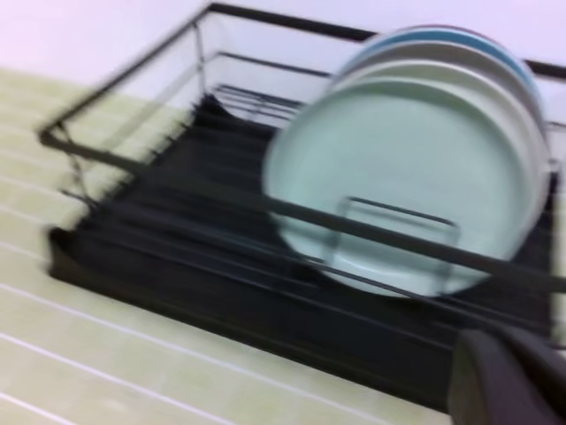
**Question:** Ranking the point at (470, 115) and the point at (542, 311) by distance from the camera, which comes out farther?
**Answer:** the point at (542, 311)

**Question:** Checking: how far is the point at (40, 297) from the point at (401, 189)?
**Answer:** 0.301 meters

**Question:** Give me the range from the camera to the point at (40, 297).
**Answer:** 0.435 meters

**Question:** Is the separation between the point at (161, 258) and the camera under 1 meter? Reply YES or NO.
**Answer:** YES

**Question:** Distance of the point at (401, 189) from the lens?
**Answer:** 0.428 meters

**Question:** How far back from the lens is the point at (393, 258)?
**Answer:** 0.443 meters

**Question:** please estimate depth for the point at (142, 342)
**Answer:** 0.411 meters

